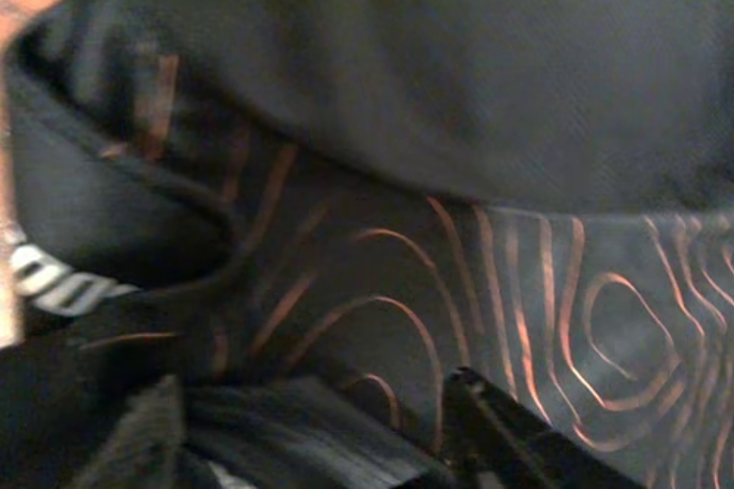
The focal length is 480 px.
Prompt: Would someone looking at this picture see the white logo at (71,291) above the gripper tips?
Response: yes

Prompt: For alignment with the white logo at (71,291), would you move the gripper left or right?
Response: left

